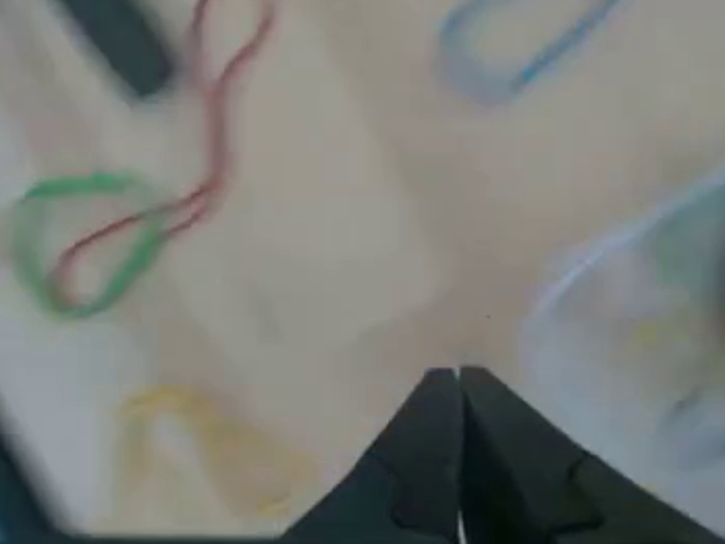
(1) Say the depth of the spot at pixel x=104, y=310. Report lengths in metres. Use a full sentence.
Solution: The spot at pixel x=104, y=310 has a depth from the camera of 0.264 metres.
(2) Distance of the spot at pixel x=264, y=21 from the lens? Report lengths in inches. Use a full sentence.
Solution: The estimated depth of the spot at pixel x=264, y=21 from the camera is 9.5 inches.
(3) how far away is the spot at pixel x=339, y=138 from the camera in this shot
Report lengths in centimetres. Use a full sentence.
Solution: The estimated depth of the spot at pixel x=339, y=138 from the camera is 24.4 centimetres.
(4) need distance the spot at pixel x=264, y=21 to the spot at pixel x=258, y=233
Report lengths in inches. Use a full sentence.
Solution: Taking depth into account, the spot at pixel x=264, y=21 and the spot at pixel x=258, y=233 are 3.0 inches apart.
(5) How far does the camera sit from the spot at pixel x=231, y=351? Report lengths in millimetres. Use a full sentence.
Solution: The spot at pixel x=231, y=351 appears at a camera distance of 261 millimetres.
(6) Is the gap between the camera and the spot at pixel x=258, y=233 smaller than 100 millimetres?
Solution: no
